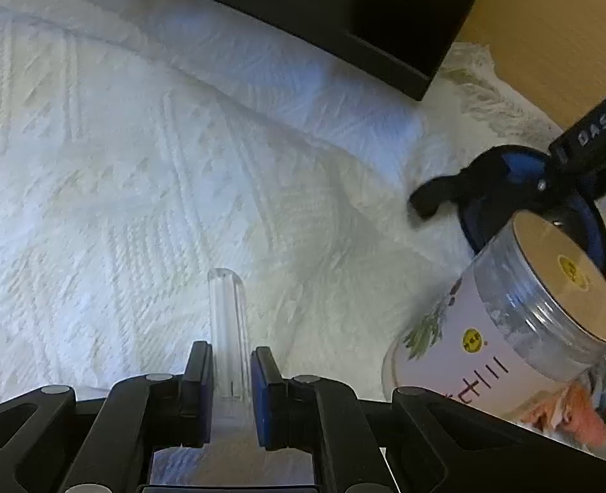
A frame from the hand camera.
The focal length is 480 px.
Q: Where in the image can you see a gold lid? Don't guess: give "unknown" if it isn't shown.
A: (569, 276)
